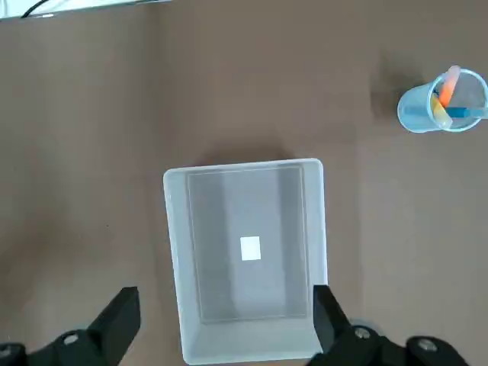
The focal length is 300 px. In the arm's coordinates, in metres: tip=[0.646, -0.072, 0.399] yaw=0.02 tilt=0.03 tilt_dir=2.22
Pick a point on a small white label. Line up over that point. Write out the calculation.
Small white label: pixel (249, 243)
Going straight down, the gripper lands at: (245, 195)
Offset right in the image ≈ 0.007 m
Offset up in the image ≈ -0.090 m
Image right, in the arm's axes = (cos(yaw), sin(yaw)) = (cos(0.02), sin(0.02)) = (1.000, 0.020)
Image up, in the arm's axes = (-sin(yaw), cos(yaw)) = (-0.020, 1.000)
Move = offset right × image right + offset up × image up = 0.007 × (1.000, 0.020) + (-0.090) × (-0.020, 1.000) = (0.009, -0.090) m
Goal = tip + move = (0.646, -0.072) + (0.009, -0.090) = (0.655, -0.162) m
Distance to move = √(0.009² + (-0.090)²) = 0.090 m
Lined up already (within 0.02 m)? 0.090 ≥ 0.02, so no
